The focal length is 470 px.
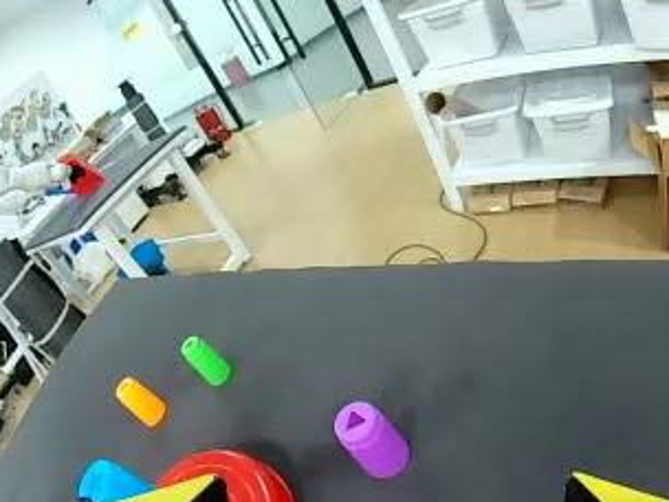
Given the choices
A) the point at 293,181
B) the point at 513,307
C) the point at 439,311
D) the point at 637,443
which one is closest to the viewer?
the point at 637,443

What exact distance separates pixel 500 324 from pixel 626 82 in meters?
1.59

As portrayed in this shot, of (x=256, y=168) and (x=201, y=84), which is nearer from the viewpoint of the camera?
(x=256, y=168)

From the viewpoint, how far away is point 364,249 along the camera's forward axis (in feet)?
6.27

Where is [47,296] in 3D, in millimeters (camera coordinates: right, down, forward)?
(-1487, 166, 2059)

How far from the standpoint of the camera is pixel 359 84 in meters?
4.12

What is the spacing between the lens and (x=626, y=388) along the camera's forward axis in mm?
252

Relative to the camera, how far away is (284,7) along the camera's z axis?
13.252 ft

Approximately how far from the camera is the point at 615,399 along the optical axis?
0.25 meters

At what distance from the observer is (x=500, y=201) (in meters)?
1.67

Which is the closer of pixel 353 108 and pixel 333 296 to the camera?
pixel 333 296

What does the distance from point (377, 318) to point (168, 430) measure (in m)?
0.26

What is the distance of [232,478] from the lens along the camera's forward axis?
1.107 ft

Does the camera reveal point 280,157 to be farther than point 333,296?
Yes

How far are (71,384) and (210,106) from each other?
441.5 centimetres

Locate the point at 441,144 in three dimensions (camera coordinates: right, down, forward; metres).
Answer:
(0.384, -0.405, 1.677)

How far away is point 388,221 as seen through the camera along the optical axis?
78.66 inches

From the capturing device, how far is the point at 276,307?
523 millimetres

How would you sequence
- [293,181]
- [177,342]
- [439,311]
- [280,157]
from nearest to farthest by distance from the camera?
[439,311]
[177,342]
[293,181]
[280,157]

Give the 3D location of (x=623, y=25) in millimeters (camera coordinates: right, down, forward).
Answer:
(894, -795, 1190)

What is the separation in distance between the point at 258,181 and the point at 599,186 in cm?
225.9

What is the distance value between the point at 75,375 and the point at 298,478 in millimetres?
534

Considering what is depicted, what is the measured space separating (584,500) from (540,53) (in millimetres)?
1506
